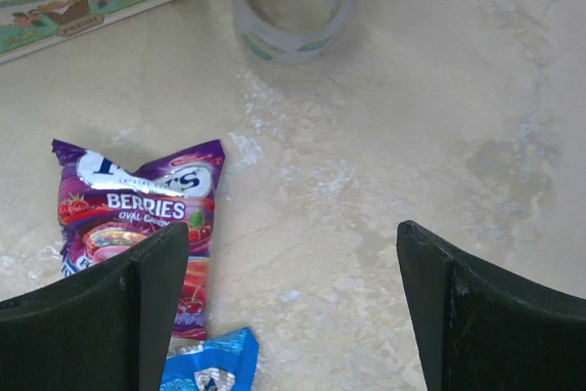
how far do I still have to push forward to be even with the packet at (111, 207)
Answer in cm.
Approx. 7.7 cm.
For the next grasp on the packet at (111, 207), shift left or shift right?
Left.
